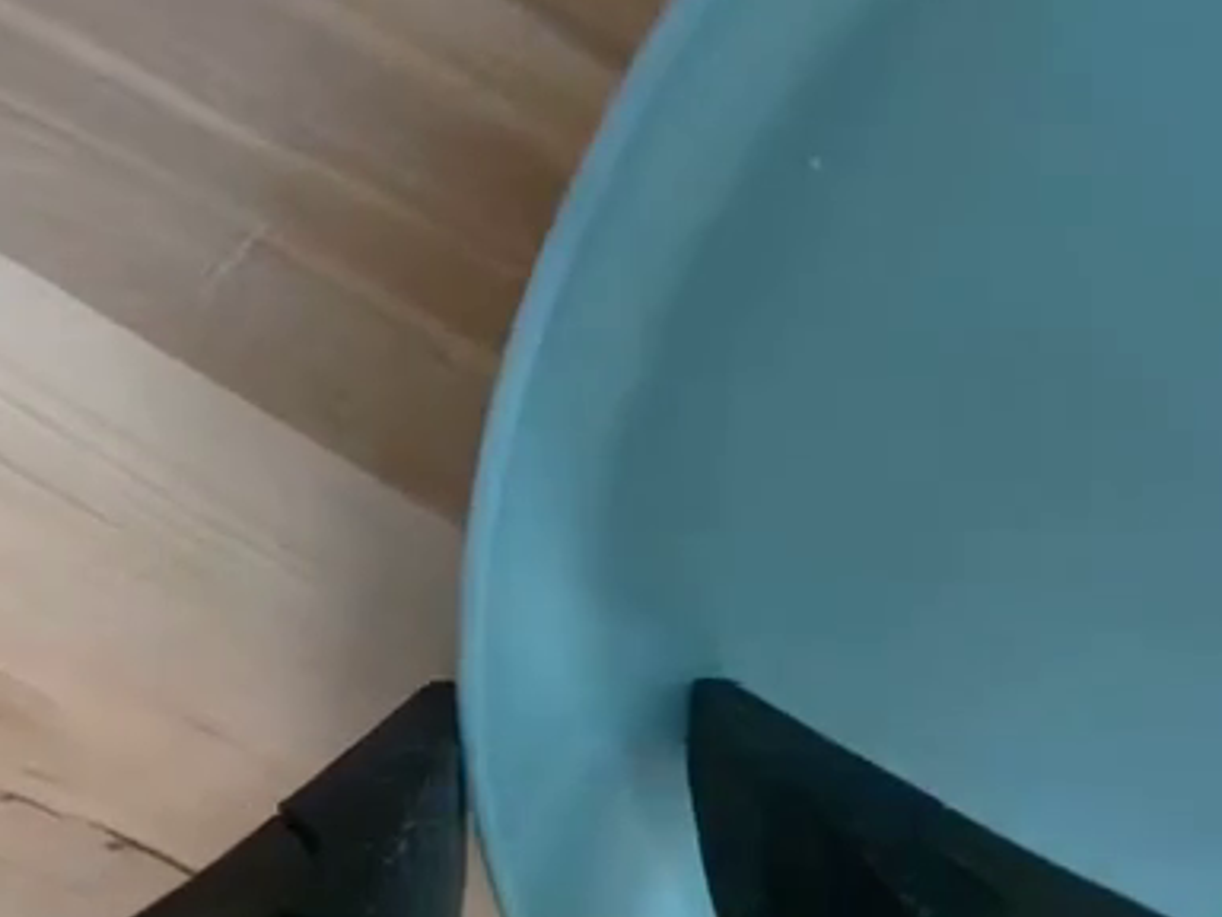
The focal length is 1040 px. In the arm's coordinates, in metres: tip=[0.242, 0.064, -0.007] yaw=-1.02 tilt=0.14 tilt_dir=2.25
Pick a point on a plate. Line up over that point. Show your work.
Plate: at (994, 428)
Where the gripper would land: (599, 723)
Error right in the picture ≈ 0.035 m
Error up in the picture ≈ 0.032 m
Picture right, in the arm's axes = (cos(yaw), sin(yaw)) = (cos(-1.02), sin(-1.02)) = (0.523, -0.852)
Picture up, in the arm's axes = (-sin(yaw), cos(yaw)) = (0.852, 0.523)
Move = error right * picture right + error up * picture up = 0.035 * (0.523, -0.852) + 0.032 * (0.852, 0.523) = (0.046, -0.013) m
Target = tip + move = (0.242, 0.064) + (0.046, -0.013) = (0.288, 0.051) m
Length of the move = sqrt(0.046^2 + (-0.013)^2) = 0.048 m
Lined up to begin with (within 0.02 m)? 0.048 >= 0.02, so no
